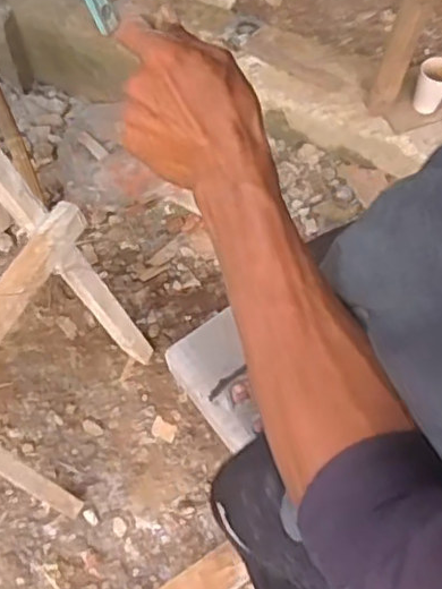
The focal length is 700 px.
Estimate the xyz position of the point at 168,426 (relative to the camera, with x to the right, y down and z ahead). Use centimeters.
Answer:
(-11.5, 27.0, 151.3)

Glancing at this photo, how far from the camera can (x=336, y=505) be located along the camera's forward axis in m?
0.34

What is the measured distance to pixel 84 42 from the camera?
78.41 inches

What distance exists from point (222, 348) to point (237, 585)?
424 mm

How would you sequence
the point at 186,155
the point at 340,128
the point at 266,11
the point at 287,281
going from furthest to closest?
1. the point at 266,11
2. the point at 340,128
3. the point at 186,155
4. the point at 287,281

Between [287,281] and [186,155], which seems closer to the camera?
[287,281]

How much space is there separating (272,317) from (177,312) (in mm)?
1285

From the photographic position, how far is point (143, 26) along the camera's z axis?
44.2cm

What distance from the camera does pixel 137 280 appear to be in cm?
172.4

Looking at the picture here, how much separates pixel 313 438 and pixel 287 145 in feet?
5.14

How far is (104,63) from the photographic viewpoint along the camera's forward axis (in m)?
2.05

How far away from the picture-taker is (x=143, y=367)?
1589 millimetres

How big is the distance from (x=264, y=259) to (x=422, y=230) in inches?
3.32

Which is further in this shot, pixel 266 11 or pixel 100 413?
pixel 266 11

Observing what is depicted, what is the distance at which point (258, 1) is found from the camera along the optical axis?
1945mm

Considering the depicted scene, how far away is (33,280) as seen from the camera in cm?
111.0

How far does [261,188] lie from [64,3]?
5.885ft

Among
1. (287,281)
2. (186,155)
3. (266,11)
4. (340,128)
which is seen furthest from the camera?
(266,11)

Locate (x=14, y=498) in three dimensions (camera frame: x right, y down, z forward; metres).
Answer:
(-0.423, 0.411, 1.445)

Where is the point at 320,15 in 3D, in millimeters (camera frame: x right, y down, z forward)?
(274, -773, 1908)

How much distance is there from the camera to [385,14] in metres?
1.89

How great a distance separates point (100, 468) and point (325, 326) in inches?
46.59
